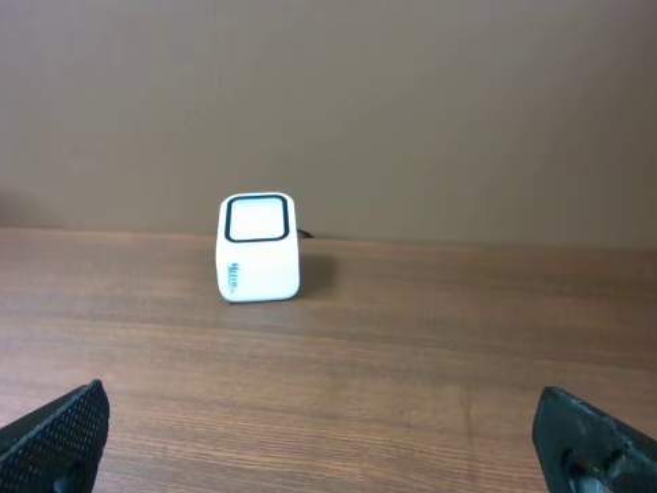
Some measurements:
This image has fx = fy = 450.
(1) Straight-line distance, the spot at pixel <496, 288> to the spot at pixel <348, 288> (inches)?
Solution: 6.6 in.
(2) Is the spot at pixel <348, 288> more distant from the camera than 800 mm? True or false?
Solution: False.
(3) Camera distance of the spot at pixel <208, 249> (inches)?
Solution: 24.4 in.
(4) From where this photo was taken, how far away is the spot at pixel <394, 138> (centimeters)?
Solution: 57.6 cm.
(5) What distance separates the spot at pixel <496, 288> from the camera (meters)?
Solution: 0.510 m.
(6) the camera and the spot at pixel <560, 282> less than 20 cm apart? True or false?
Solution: False.
